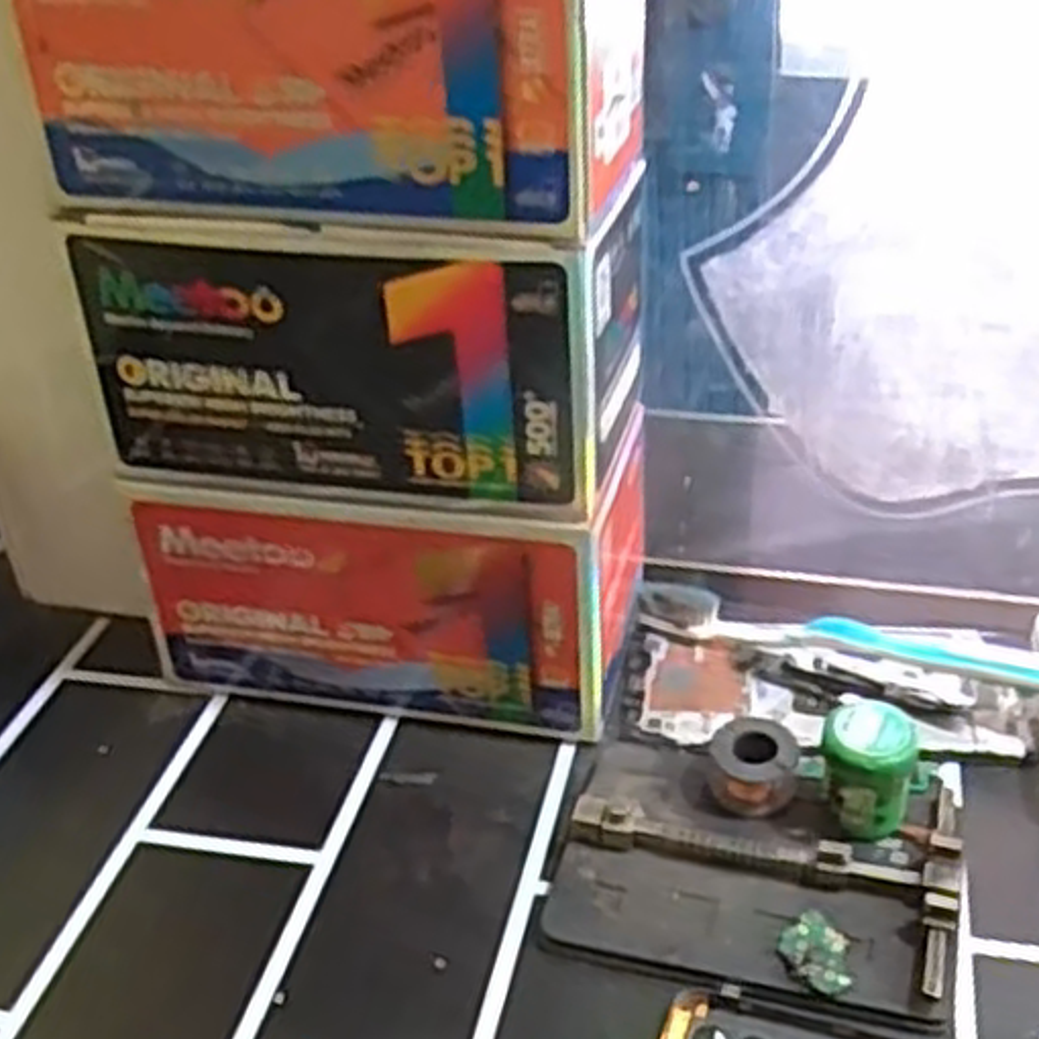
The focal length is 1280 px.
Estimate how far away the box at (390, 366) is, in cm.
44.6
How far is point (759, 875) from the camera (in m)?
0.414
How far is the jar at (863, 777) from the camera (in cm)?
43.3
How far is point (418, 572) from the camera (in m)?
0.458
